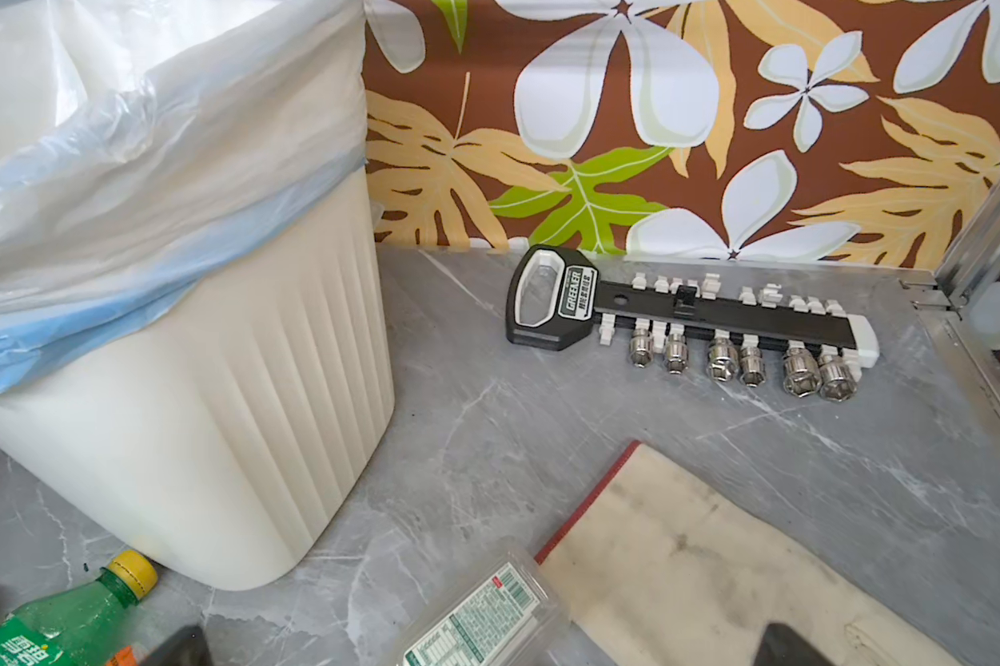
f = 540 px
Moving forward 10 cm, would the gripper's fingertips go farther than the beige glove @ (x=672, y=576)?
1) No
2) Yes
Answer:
1
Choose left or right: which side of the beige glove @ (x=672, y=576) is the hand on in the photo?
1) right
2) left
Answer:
2
